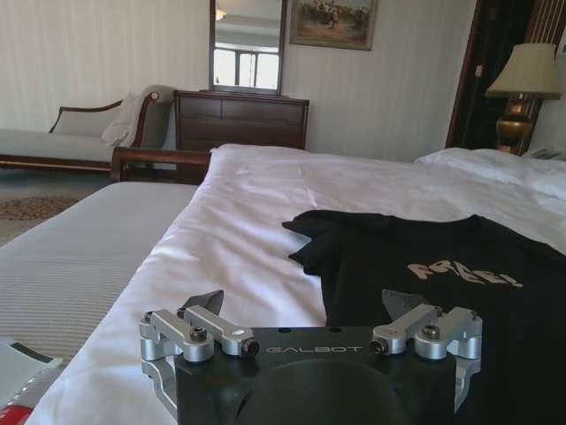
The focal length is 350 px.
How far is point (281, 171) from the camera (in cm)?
113.2
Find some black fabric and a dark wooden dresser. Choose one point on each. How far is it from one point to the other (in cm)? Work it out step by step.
Black fabric: at (472, 263), depth ≈ 57.2 cm
Dark wooden dresser: at (213, 119), depth ≈ 301.0 cm
Offset in the image plane ≈ 131.2 cm
Depth offset = 301.0 - 57.2 = 243.8 cm
Total distance = sqrt(offset in the image plane^2 + depth offset^2) = sqrt(131.2^2 + 243.8^2) = 276.9 cm
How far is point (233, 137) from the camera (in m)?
3.085
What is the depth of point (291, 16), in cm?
321.4
